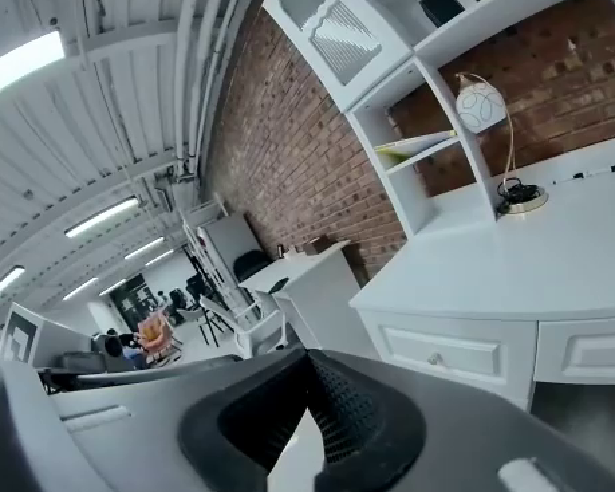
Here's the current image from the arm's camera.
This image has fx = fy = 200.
[request] What's the camera's distance to the spot at pixel 194,347?
[1] 1.8 meters
[2] 3.0 meters
[3] 1.1 meters
[4] 0.6 meters
[reply] 2
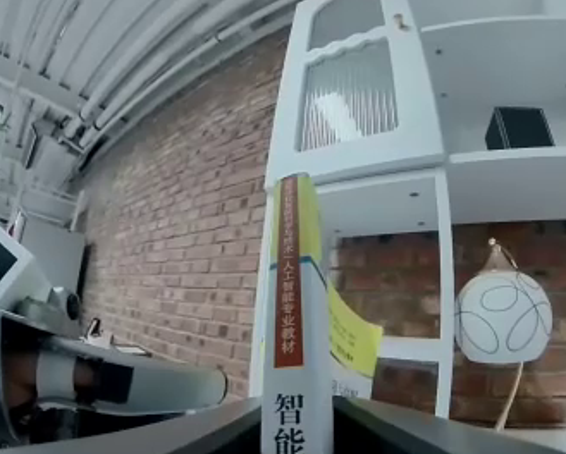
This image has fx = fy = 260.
[request] What's the camera's distance to the spot at pixel 417,286?
[1] 0.6 meters
[2] 0.3 meters
[reply] 1
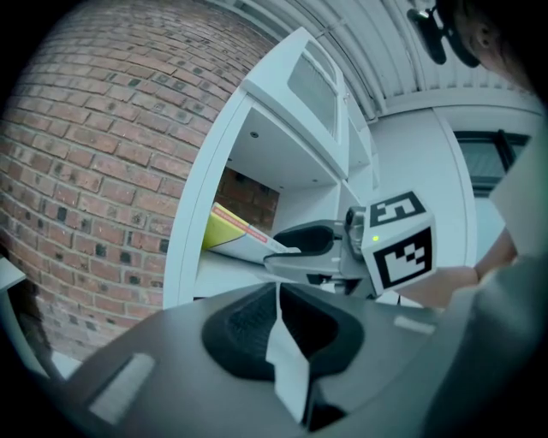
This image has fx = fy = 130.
[request] What's the camera's distance to the spot at pixel 210,134 (metres)?
[reply] 0.1 meters
